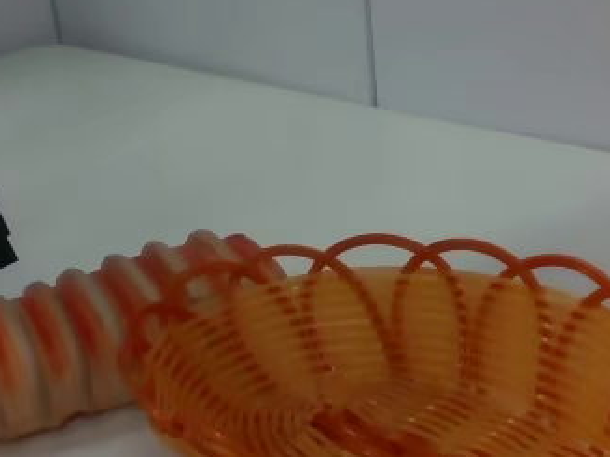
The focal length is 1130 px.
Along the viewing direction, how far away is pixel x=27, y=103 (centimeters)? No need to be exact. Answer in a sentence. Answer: Along the camera's viewing axis, pixel x=27, y=103 is 84 centimeters out.
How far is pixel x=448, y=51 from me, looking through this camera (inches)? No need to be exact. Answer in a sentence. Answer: In this image, the depth of pixel x=448, y=51 is roughly 26 inches.
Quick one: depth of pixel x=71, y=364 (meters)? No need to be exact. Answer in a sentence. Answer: Pixel x=71, y=364 appears at a camera distance of 0.39 meters.
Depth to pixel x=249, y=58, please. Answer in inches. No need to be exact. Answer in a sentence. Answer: Pixel x=249, y=58 sits 32 inches from the camera.
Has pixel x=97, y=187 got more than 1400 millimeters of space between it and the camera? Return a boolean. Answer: false
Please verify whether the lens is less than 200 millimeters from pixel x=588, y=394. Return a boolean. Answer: false
